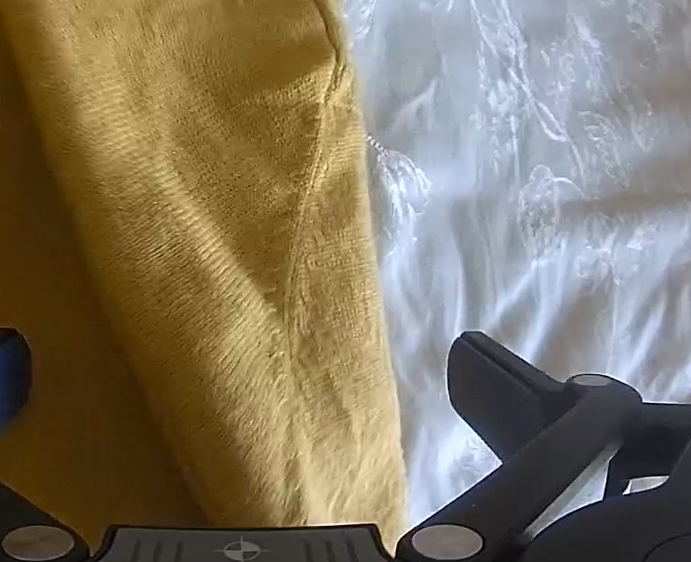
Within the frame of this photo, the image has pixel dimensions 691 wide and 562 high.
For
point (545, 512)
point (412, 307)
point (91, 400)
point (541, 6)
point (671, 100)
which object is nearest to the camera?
point (545, 512)

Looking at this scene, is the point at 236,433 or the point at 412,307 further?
the point at 412,307

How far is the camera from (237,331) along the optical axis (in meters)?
0.140

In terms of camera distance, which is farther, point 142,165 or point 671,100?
point 671,100

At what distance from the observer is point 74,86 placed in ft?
0.399

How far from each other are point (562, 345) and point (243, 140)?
0.259 m

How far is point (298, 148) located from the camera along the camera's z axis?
0.522 ft

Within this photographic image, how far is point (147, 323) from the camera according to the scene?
13.1 cm

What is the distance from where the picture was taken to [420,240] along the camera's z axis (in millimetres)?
268

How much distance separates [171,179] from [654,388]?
414 mm

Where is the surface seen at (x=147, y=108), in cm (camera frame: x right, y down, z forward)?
(-4.0, -3.4, 13.1)

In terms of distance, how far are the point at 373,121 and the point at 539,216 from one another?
0.458 feet

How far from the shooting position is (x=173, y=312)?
0.433ft

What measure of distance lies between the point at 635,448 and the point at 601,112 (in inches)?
15.22

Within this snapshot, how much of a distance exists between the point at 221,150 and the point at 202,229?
0.020 metres

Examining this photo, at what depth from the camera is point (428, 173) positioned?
0.900ft

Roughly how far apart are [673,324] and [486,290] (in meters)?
0.234

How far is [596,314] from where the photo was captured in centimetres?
38.9

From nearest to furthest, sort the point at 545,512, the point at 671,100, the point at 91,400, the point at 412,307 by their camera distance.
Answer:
the point at 545,512 < the point at 91,400 < the point at 412,307 < the point at 671,100

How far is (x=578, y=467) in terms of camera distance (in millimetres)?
80

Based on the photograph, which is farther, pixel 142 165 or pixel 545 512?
pixel 142 165

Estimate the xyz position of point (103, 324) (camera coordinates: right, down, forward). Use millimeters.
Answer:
(-56, 11, 155)

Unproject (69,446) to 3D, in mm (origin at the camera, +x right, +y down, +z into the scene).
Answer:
(-62, 40, 147)
